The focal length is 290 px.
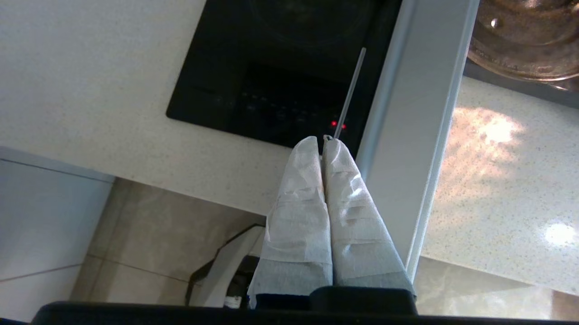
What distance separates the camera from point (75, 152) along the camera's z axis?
42.5 centimetres

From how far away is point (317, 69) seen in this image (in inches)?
16.79

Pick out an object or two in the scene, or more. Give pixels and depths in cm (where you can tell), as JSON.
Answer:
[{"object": "thin silver strip", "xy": [353, 86], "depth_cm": 42.0}, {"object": "glass turntable", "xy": [524, 41]}]

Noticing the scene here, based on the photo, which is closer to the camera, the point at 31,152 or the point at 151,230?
the point at 31,152

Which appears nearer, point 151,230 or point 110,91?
point 110,91

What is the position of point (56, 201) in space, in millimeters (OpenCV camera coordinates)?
(-755, 119, 931)

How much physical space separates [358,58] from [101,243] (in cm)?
124.8

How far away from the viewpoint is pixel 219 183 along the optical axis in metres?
0.408

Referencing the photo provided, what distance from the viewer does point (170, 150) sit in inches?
16.48

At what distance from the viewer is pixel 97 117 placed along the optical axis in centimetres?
43.2

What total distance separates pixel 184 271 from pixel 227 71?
3.272 feet

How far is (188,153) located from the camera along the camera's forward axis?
1.366ft

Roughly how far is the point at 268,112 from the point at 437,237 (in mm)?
291

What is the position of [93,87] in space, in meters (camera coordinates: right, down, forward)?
(-0.300, -0.116, 0.440)

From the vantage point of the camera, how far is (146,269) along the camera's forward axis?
46.26 inches

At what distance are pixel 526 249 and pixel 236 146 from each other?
1.387 feet

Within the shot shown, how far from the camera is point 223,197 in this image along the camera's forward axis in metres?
0.405
